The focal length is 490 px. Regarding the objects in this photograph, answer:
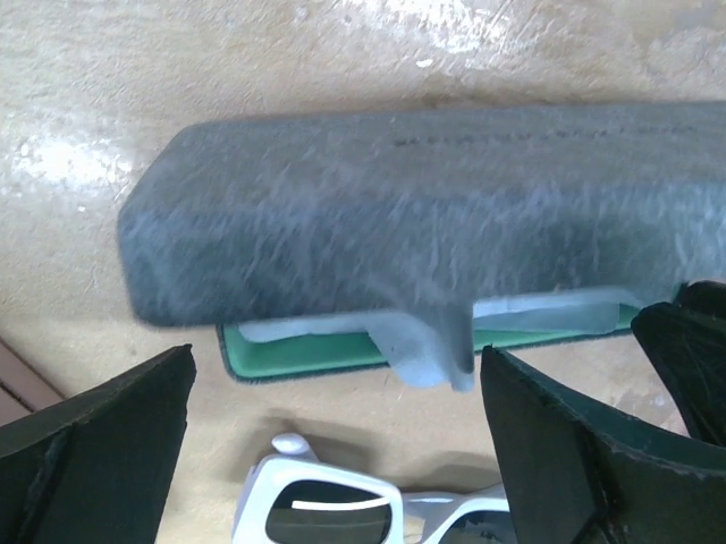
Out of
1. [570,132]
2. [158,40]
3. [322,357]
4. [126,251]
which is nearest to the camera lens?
[126,251]

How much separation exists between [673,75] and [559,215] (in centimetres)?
11.7

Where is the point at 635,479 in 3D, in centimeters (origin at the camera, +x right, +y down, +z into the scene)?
(3.8, 2.9, 6.7)

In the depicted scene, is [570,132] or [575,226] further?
[570,132]

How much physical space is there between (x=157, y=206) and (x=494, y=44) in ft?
0.363

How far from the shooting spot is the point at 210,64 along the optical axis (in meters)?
0.127

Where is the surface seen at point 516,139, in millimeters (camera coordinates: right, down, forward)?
(30, -26, 95)

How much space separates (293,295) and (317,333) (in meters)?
0.095

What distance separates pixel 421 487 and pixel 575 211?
192mm

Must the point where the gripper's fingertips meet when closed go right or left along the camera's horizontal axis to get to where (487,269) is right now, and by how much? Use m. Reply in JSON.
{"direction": "right", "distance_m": 0.026}

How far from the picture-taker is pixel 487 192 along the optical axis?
70 millimetres

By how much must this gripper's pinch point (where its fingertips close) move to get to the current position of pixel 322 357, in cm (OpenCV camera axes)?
(-0.5, 0.3, 1.4)

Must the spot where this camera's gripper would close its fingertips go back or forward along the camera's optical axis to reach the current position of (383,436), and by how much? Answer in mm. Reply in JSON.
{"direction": "forward", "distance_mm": 58}

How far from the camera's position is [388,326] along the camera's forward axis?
0.513ft

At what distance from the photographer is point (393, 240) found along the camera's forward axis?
0.224 ft

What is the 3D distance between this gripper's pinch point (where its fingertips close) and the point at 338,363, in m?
0.016

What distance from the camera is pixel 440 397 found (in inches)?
7.89

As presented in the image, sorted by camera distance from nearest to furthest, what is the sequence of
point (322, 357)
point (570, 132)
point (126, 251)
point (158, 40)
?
1. point (126, 251)
2. point (570, 132)
3. point (158, 40)
4. point (322, 357)

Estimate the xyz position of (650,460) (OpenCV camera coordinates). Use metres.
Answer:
(0.039, 0.026, 0.066)

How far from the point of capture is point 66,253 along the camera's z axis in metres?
0.144

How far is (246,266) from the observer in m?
0.067

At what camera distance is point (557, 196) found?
71 millimetres

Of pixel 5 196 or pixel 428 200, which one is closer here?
pixel 428 200

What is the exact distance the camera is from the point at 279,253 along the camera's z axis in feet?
0.218

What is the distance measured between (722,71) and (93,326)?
0.710ft
